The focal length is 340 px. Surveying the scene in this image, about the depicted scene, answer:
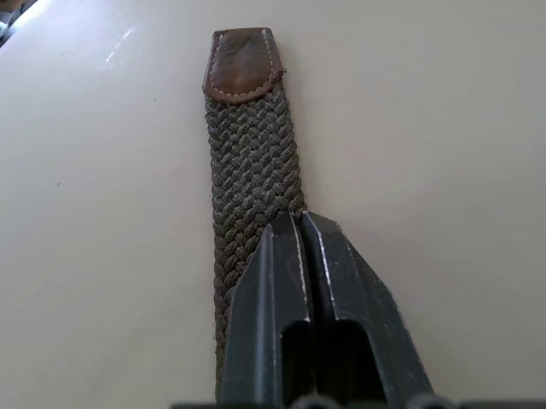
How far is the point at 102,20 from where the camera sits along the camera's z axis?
223mm

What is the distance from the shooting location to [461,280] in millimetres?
86

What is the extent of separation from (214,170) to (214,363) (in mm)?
58

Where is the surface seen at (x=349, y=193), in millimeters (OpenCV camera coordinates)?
(25, -2, 104)

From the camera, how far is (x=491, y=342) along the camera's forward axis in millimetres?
79

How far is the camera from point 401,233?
9.6 centimetres

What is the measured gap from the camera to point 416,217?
0.317 feet

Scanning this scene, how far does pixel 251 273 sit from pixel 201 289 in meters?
0.042

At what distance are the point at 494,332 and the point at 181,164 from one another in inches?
4.49

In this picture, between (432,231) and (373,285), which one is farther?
(432,231)

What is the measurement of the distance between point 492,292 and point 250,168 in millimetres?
76

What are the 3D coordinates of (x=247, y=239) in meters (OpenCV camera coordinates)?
(-0.006, 0.011, 0.096)

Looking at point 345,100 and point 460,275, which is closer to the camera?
point 460,275

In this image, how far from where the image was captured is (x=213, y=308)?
0.099m

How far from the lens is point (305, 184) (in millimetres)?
107

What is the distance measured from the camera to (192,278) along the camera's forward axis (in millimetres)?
107

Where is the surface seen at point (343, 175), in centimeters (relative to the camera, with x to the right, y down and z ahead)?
(2.4, -0.8, 10.7)

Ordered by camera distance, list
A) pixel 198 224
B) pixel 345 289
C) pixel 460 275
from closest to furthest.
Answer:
pixel 345 289 → pixel 460 275 → pixel 198 224

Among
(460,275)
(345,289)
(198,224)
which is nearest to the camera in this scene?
(345,289)

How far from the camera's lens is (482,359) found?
0.078 meters

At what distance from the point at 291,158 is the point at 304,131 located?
1.4 cm

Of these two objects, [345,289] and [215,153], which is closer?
[345,289]
